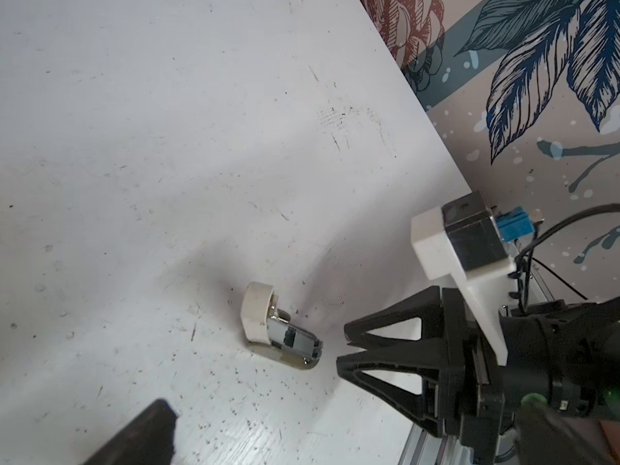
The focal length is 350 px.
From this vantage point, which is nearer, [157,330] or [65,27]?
[157,330]

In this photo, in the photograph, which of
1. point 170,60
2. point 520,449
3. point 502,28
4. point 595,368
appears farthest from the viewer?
point 502,28

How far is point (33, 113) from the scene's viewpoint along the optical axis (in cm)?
23.3

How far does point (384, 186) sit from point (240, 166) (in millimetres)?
197

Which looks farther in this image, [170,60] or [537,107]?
[537,107]

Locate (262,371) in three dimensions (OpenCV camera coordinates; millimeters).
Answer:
(-34, 96, 270)

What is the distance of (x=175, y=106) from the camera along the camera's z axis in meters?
0.293

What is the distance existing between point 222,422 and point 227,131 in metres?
0.216

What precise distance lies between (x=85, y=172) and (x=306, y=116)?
22.0 centimetres

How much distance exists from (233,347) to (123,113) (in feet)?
0.584

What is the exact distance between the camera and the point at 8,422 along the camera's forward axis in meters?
0.188

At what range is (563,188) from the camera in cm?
55.0

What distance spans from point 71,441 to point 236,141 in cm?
22.2

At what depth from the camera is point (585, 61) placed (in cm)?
44.9

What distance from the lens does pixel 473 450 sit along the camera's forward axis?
0.672 feet

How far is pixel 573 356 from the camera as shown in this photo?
198mm

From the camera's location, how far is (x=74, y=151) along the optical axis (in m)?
0.240

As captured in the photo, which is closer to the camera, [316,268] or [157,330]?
[157,330]

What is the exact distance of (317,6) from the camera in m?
0.467

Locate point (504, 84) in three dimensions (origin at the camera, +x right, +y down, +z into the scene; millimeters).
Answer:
(318, -226, 529)

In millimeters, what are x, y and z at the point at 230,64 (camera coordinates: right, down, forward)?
(-76, -154, 342)

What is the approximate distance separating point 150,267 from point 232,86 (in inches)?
7.06

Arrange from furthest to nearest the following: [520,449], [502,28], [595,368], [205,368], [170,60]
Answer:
[502,28], [170,60], [205,368], [595,368], [520,449]
